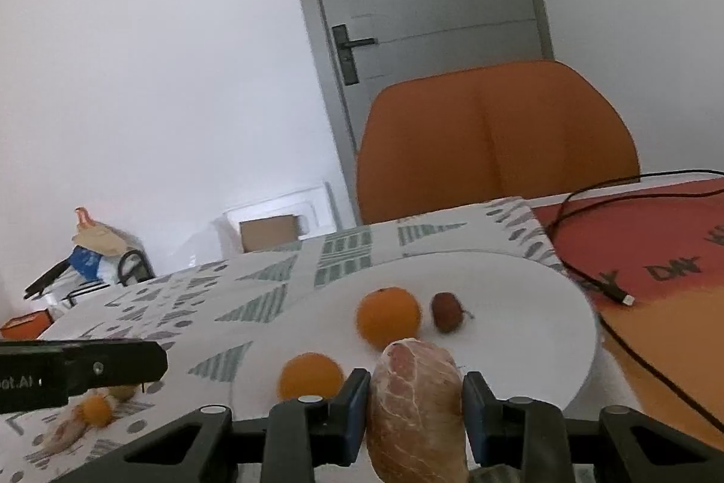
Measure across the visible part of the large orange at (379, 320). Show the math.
Real size ≈ 4.3 cm
Opposite edges: (358, 330), (419, 304)
Apparent size = sqrt((419 - 358)^2 + (330 - 304)^2) = 66 px
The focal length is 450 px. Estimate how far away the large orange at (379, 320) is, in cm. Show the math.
Distance from the camera = focal length * real size / apparent size = 450 * 4.3 / 66 = 29.3 cm
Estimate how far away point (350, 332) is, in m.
0.303
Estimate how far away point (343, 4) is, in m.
1.420
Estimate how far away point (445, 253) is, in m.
0.329
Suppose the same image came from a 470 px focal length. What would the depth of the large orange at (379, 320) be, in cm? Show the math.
Distance from the camera = focal length * real size / apparent size = 470 * 4.3 / 66 = 30.6 cm
